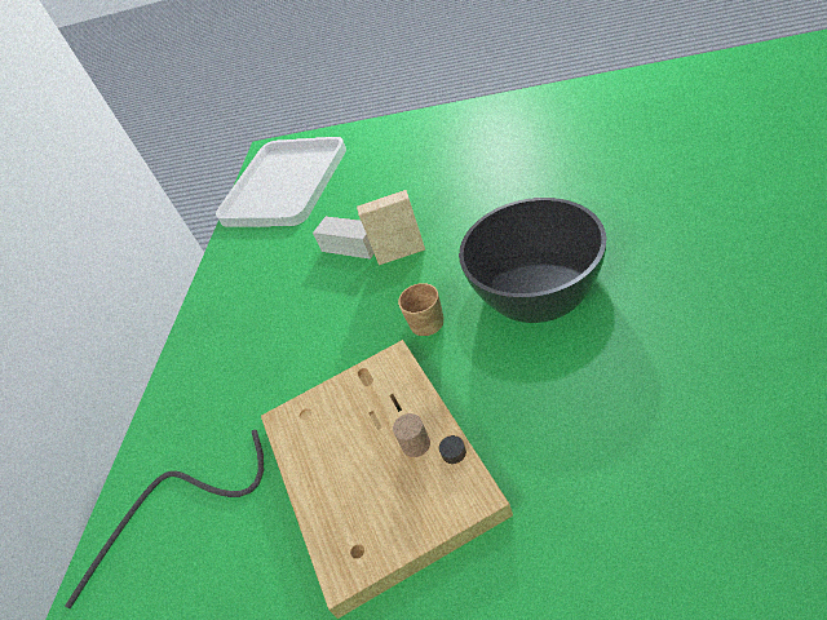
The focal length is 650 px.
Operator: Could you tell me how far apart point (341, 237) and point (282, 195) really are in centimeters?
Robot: 20.2
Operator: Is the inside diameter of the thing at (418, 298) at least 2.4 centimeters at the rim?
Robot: Yes
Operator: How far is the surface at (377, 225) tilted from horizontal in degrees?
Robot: 90
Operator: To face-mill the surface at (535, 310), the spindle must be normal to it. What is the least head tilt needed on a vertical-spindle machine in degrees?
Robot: 72
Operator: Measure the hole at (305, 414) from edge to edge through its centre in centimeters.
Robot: 1.3
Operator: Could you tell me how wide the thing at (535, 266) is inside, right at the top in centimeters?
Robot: 13.9
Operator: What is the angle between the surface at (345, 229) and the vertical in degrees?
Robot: 89
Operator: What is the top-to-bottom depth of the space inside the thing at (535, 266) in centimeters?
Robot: 5.9
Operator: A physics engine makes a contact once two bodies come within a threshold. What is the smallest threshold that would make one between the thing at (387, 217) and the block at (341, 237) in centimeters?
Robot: 0.6
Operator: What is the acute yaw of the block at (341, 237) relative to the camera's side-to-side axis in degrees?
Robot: 26
